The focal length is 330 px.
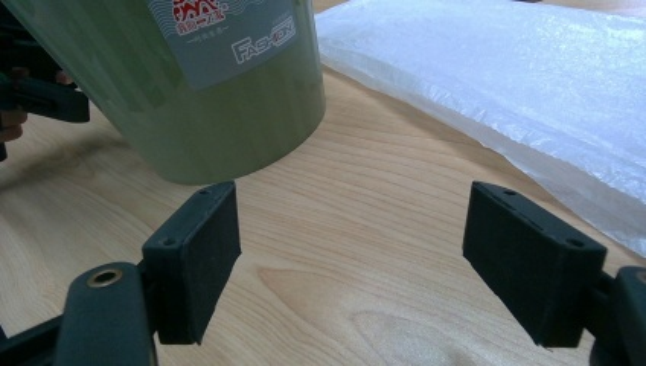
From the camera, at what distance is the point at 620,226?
14.7cm

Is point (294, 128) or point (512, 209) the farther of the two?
point (294, 128)

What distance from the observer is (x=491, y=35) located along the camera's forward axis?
1.040ft

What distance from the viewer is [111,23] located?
0.160 m

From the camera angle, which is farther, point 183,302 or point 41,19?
point 41,19

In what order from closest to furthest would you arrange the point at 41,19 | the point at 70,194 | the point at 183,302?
the point at 183,302, the point at 41,19, the point at 70,194

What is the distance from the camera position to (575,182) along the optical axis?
16.4 centimetres

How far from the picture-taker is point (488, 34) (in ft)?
1.049

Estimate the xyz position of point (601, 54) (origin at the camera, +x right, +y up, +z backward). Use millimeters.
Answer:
(213, 98, -251)

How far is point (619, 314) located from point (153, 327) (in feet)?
0.285

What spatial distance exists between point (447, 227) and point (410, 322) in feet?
0.176

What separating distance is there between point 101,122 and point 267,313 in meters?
0.347

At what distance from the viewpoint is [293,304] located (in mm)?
156

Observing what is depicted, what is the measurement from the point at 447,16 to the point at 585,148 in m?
0.264

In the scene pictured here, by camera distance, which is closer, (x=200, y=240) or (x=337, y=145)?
(x=200, y=240)

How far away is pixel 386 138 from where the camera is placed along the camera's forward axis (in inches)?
9.26

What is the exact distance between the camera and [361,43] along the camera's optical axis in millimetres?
376

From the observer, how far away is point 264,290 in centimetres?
16.5

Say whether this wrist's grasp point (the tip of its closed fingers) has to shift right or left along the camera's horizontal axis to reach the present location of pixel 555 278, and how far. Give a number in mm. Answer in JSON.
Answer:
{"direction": "right", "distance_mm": 38}

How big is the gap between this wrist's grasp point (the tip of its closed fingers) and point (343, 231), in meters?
0.073

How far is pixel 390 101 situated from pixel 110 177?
24.6 cm

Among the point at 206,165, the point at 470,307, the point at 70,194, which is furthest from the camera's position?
the point at 70,194

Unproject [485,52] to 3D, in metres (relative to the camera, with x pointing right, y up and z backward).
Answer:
(0.145, 0.116, -0.294)

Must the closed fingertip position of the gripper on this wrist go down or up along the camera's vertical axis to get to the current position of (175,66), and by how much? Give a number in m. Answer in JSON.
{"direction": "up", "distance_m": 0.070}

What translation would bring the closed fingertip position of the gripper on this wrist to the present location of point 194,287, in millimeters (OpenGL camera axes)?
(-36, -16, 43)

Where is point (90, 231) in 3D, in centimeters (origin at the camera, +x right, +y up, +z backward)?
(-16.5, -3.5, -23.4)

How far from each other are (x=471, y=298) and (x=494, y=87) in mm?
177
